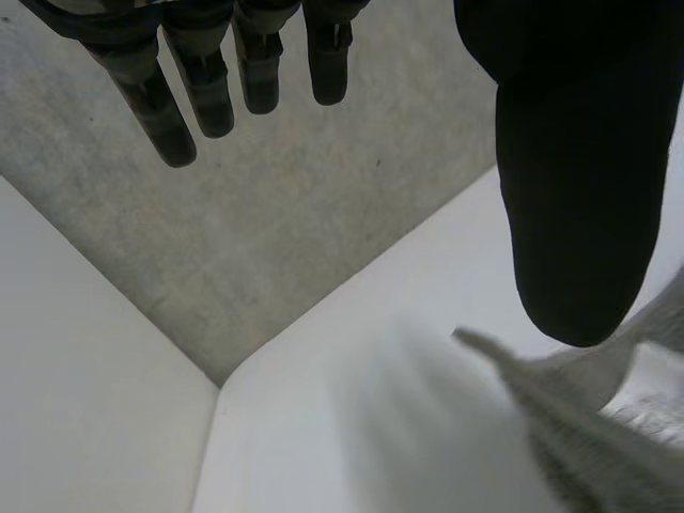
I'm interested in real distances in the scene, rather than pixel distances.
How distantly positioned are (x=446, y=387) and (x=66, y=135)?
1.621 ft

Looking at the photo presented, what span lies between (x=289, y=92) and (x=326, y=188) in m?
0.12

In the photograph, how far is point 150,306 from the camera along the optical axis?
546mm

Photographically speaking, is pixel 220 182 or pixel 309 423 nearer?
pixel 309 423

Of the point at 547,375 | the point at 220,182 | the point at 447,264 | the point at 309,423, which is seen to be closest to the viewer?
the point at 547,375

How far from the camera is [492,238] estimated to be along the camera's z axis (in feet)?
1.34

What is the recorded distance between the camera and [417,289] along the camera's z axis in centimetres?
41.9

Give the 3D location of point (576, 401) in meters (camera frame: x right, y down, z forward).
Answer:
(0.117, 0.071, 0.209)

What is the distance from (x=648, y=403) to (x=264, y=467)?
272 millimetres

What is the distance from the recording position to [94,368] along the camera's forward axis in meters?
0.40

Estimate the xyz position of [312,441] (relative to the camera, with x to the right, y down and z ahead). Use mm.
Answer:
(-24, 141, 323)

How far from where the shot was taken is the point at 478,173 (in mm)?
561

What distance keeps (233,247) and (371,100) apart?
25.4cm

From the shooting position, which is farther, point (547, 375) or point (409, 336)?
point (409, 336)

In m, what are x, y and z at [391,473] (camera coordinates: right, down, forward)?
(0.029, 0.127, 0.247)

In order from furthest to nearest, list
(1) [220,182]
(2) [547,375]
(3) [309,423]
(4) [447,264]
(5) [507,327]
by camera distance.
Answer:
1. (1) [220,182]
2. (4) [447,264]
3. (3) [309,423]
4. (5) [507,327]
5. (2) [547,375]

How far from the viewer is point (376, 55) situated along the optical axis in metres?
0.51

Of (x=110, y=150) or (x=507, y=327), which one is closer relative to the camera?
(x=507, y=327)

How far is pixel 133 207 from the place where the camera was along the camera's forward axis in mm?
512

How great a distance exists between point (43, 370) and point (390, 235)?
1.323 ft

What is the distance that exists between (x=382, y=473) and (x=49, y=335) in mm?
321

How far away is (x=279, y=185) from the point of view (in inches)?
20.84

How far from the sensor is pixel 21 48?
17.84 inches
